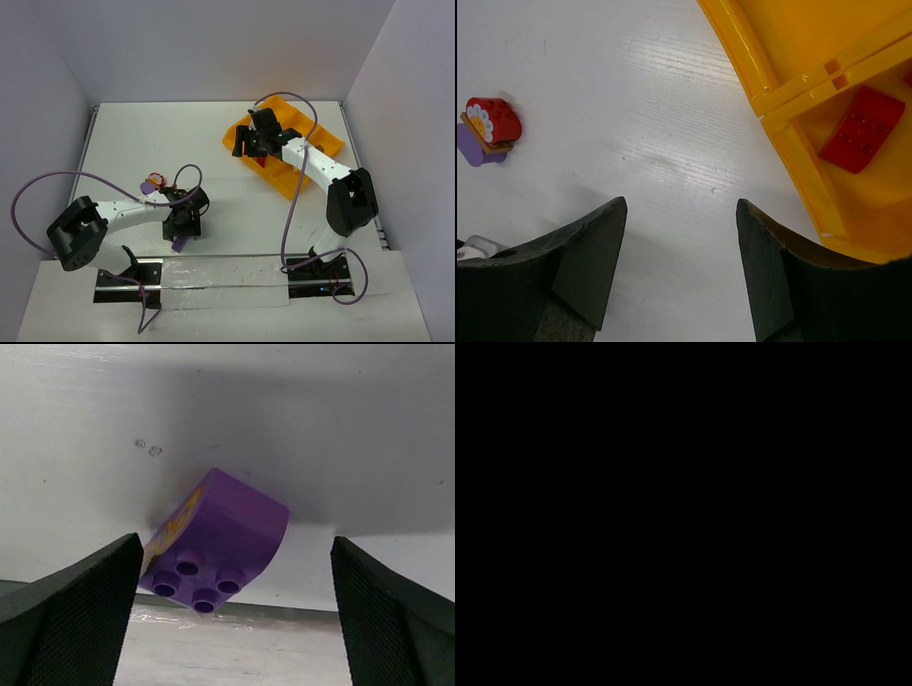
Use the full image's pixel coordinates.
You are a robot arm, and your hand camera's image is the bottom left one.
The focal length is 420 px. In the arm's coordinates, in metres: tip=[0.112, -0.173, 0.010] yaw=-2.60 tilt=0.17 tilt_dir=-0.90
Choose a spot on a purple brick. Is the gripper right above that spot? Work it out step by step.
Purple brick: pixel (212, 542)
Spot straight below the gripper: (234, 541)
Gap right in the picture ≈ -0.005 m
Gap up in the picture ≈ 0.010 m
Picture right, in the arm's axes = (cos(yaw), sin(yaw)) = (cos(-2.60), sin(-2.60)) = (-0.857, -0.516)
Picture up, in the arm's axes = (-sin(yaw), cos(yaw)) = (0.516, -0.857)
Move = gap right · picture right + gap up · picture up = -0.005 · (-0.857, -0.516) + 0.010 · (0.516, -0.857) = (0.009, -0.006) m
New position = tip + move = (0.112, -0.173) + (0.009, -0.006) = (0.121, -0.179) m
Length of the move = √(0.009² + (-0.006)²) = 0.011 m
Lined up (within 0.02 m)? 0.011 < 0.02, so yes
